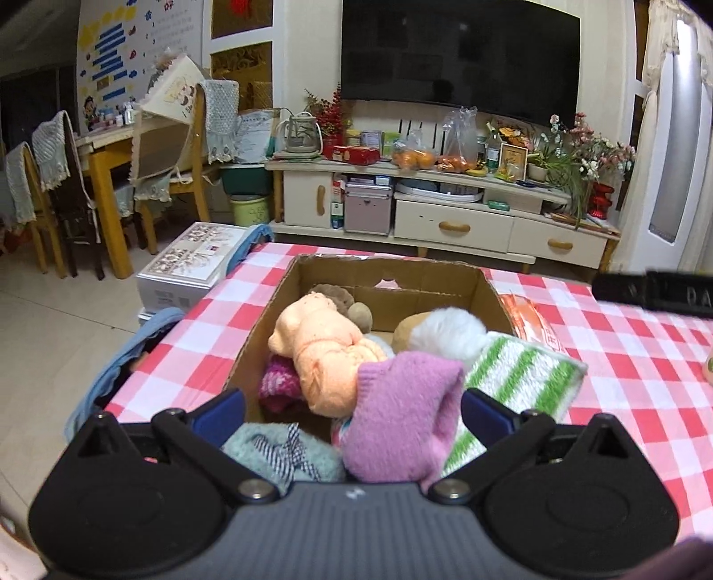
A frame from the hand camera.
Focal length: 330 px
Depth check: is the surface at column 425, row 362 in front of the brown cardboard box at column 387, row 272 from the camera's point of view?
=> yes
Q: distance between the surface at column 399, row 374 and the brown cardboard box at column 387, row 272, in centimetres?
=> 19.0 cm or so.
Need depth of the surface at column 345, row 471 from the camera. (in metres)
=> Roughly 0.204 m.
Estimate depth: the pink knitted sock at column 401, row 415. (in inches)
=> Somewhere near 6.4 in.
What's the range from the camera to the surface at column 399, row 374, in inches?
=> Around 6.9 in.
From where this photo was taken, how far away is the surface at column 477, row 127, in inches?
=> About 50.3 in from the camera.
